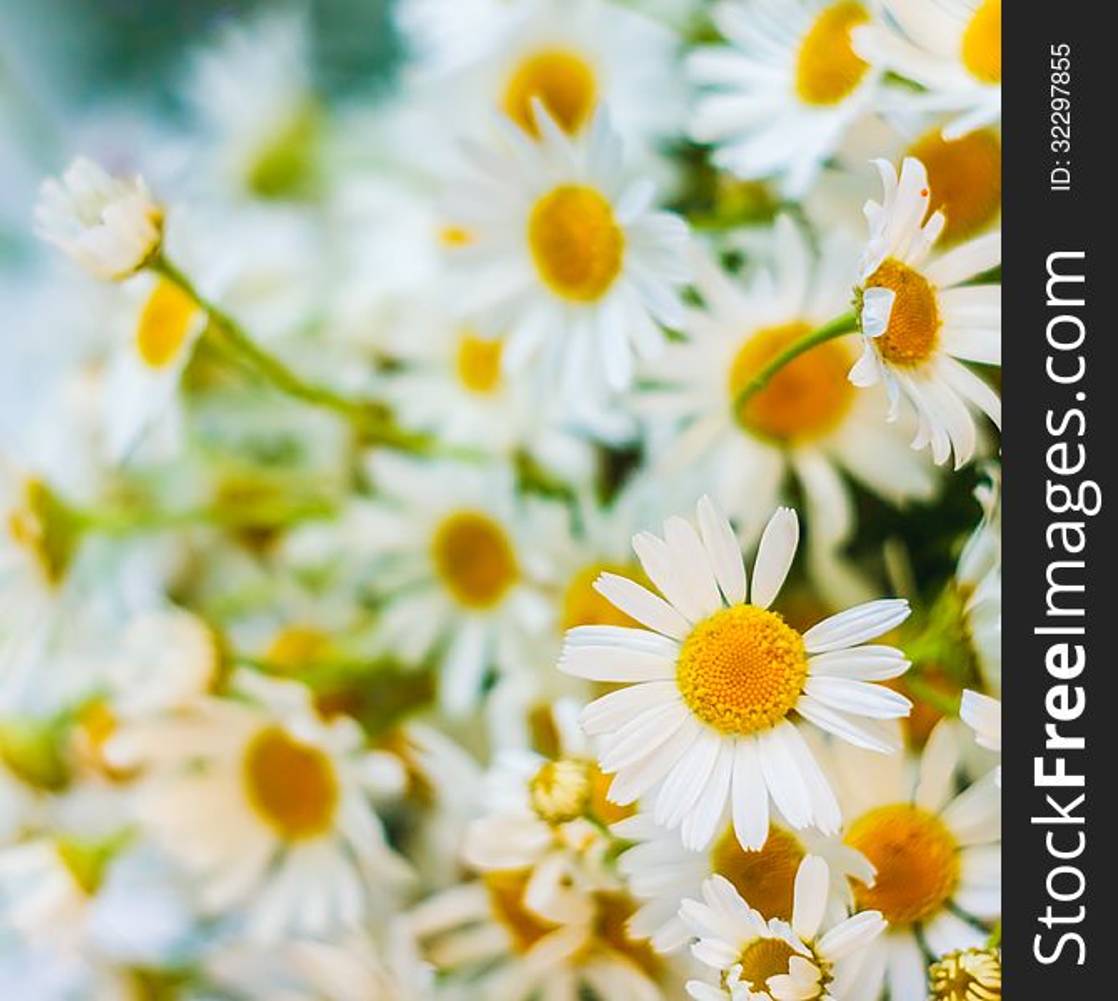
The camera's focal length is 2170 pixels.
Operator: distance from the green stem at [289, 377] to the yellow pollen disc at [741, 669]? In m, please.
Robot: 0.048 m
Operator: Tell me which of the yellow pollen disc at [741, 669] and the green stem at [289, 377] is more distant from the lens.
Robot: The green stem
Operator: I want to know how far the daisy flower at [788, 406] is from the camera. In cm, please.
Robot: 15.4 cm
